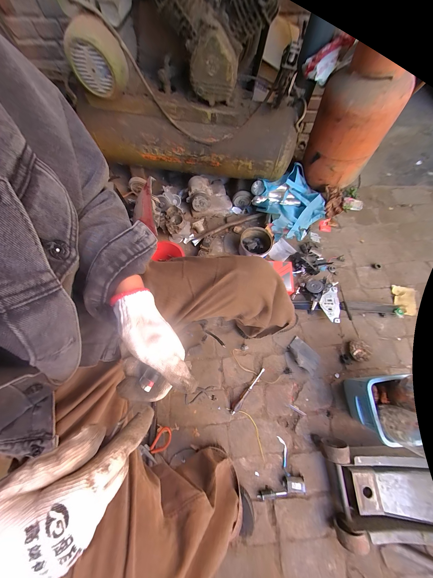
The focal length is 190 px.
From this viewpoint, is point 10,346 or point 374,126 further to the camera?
point 374,126

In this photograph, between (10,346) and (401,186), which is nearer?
(10,346)

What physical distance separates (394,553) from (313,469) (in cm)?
28.1

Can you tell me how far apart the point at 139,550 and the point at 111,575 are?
38 millimetres

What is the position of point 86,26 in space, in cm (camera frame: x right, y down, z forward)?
(-36.3, -73.1, 52.8)

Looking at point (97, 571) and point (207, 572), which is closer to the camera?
point (97, 571)

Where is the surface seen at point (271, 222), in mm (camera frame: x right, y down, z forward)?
(275, -334, 955)

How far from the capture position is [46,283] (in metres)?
0.143

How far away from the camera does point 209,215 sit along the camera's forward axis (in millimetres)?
1045

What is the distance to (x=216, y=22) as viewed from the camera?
1.651ft

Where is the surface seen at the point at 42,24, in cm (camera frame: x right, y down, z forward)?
(-70.5, -107.3, 76.9)

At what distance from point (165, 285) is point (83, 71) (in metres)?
0.740

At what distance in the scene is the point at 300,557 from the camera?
59.5 centimetres

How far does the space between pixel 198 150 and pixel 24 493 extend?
99.9 centimetres

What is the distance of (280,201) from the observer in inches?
40.34

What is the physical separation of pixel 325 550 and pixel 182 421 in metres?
0.587

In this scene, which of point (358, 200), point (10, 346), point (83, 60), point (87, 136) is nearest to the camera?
point (10, 346)

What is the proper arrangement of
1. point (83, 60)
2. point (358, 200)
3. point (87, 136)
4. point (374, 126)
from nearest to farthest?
point (87, 136)
point (83, 60)
point (374, 126)
point (358, 200)

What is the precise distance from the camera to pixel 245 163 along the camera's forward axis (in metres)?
0.846

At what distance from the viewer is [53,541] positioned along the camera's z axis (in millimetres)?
132

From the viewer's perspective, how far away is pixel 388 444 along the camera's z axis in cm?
57.7

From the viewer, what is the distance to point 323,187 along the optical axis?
1.055 m

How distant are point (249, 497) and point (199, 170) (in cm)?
130.6
